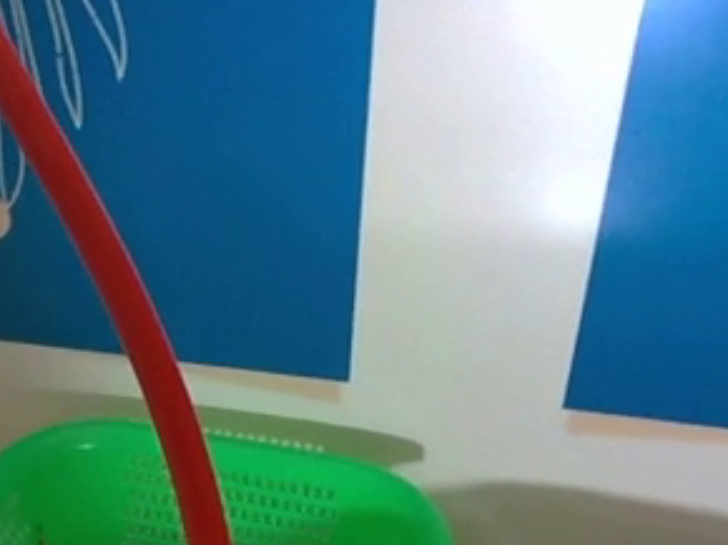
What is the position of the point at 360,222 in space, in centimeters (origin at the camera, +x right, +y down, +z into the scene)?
(-0.4, -2.7, 55.1)

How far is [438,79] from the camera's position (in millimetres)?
513

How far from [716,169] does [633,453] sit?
17.5 cm

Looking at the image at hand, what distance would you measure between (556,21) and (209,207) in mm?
205

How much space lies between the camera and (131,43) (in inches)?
20.39

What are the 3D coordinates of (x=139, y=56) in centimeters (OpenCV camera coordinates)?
(-12.0, -11.5, 52.1)

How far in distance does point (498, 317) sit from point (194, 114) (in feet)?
0.665

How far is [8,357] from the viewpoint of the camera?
61.5 centimetres

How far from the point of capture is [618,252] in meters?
0.544

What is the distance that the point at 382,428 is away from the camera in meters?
0.609

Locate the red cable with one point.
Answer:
[146,352]

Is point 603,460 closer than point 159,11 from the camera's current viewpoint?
No

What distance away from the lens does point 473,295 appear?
22.21 inches

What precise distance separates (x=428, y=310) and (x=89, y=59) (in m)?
0.234

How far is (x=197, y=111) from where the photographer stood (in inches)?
20.94

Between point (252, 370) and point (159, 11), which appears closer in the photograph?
point (159, 11)

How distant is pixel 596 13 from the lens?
49.3 cm

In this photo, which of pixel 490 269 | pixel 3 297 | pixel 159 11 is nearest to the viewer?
pixel 159 11
